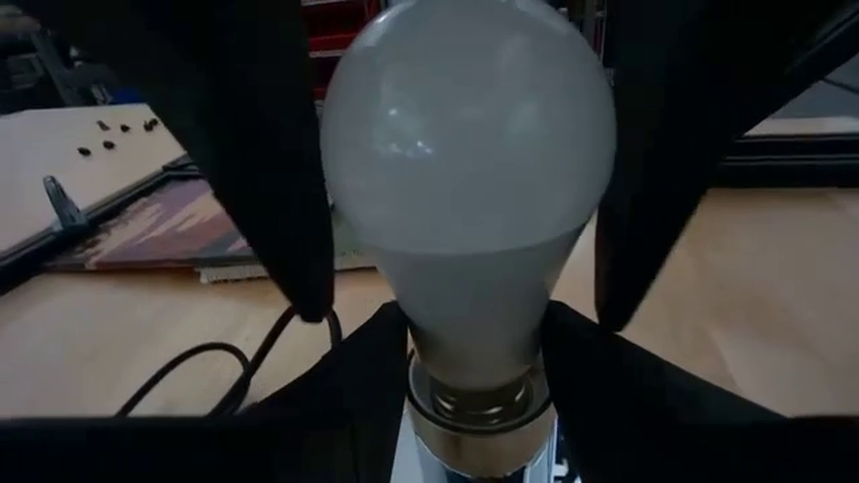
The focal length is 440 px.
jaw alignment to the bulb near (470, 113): 0.2 inches left; 2.0 inches up.
